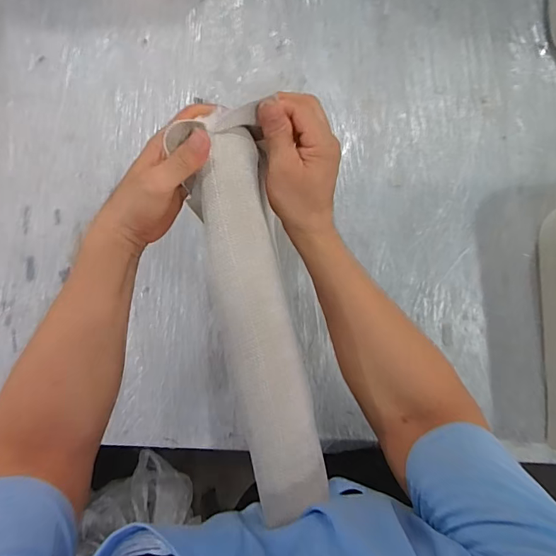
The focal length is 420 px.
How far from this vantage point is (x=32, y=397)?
13.97 inches

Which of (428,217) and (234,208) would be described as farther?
(428,217)

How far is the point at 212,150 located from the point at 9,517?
0.319 m

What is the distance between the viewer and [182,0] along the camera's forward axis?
86.1 centimetres

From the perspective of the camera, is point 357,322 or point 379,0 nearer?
point 357,322

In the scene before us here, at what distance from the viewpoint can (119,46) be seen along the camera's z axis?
873 millimetres

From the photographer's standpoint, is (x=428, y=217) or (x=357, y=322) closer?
(x=357, y=322)

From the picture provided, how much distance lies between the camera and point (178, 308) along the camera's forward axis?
0.828 metres

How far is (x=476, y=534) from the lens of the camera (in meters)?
0.265

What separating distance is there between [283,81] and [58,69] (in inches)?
18.87

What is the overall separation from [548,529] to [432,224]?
23.04 inches

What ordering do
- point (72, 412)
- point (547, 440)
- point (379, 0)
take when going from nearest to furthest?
point (72, 412) → point (547, 440) → point (379, 0)

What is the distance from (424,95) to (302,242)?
1.791ft

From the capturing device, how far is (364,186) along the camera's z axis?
0.787 m

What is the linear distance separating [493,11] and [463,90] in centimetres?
15.8

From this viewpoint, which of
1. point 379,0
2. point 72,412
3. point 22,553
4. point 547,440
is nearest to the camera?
point 22,553

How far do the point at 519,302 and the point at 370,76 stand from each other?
50.1 centimetres

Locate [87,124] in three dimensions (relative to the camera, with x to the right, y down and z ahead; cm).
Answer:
(-40.3, -32.4, 88.3)

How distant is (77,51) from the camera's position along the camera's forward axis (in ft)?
2.886

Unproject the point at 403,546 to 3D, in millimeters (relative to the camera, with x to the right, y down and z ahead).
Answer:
(78, 167, 260)

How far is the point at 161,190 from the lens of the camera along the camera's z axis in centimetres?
36.6

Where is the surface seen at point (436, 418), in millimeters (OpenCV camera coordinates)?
(143, 127, 378)

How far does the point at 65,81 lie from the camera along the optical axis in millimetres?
879
